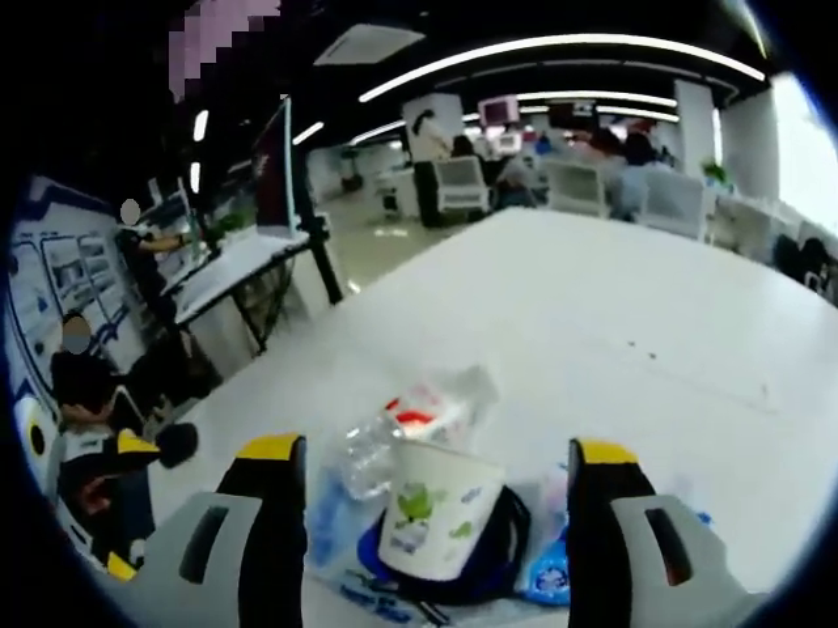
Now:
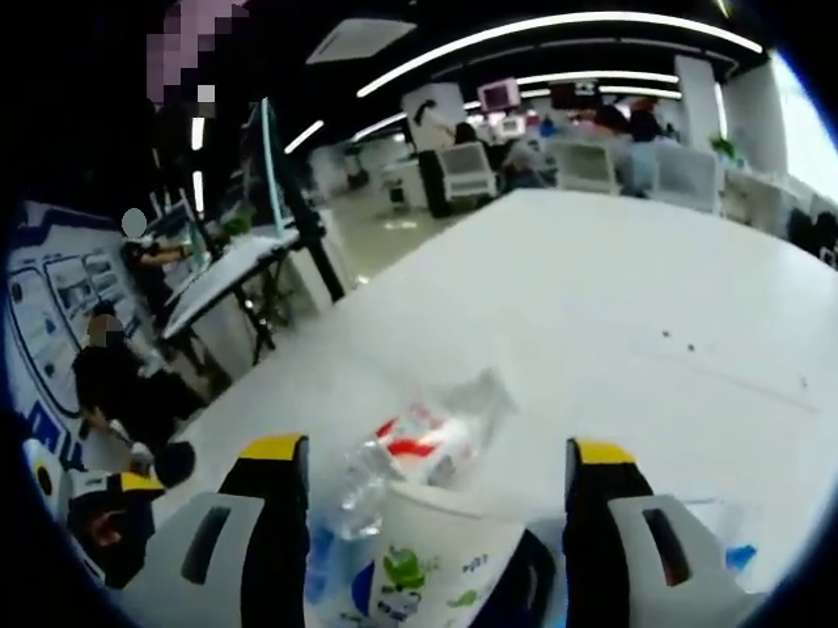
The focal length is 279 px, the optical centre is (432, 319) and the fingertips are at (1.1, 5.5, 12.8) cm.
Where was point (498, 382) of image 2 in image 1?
[485, 376]
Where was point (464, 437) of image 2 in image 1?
[456, 414]
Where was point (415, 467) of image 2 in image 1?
[418, 432]
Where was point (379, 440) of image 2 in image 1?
[386, 413]
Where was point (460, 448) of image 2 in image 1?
[453, 422]
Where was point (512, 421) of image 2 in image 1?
[495, 407]
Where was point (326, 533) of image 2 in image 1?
[337, 486]
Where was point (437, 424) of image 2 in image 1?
[436, 401]
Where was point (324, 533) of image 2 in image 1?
[334, 487]
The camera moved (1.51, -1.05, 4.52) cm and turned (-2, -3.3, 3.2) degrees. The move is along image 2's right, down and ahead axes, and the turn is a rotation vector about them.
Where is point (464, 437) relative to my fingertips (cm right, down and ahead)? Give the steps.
Match in image 1: (456, 414)
Lens distortion: too large to triangulate
Depth by eye: about 16.7 cm
Right of the camera: about 2.0 cm
Down from the camera: about 7.6 cm
From the fingertips = (right, down, depth) - fingertips = (2.0, 7.6, 16.7) - (1.1, 5.5, 12.8) = (0.9, 2.1, 3.9) cm
Would the fingertips close on that exact spot? no
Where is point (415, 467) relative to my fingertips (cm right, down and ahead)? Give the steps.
Match in image 1: (418, 432)
Lens distortion: too large to triangulate
Depth by eye: about 14.9 cm
Right of the camera: about -1.0 cm
Down from the camera: about 8.8 cm
From the fingertips = (right, down, depth) - fingertips = (-1.0, 8.8, 14.9) - (1.1, 5.5, 12.8) = (-2.1, 3.3, 2.1) cm
Would the fingertips close on that exact spot? no
